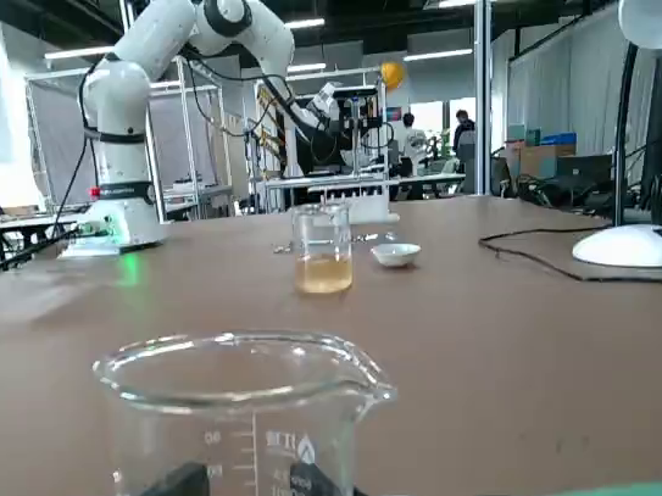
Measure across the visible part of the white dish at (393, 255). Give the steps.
Real size: about 5.5 cm
Edge pixels: (374, 255), (415, 255)
Apparent size = 415 - 374 = 41 px
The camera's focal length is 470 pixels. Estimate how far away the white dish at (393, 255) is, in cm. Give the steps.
Depth = focal length * real size / apparent size = 470 * 5.5 / 41 = 63.0 cm
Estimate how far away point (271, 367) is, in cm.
15.2
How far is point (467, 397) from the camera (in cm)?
29.3
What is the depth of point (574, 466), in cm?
22.1
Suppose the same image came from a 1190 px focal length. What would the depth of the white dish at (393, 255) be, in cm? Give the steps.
Depth = focal length * real size / apparent size = 1190 * 5.5 / 41 = 159.6 cm
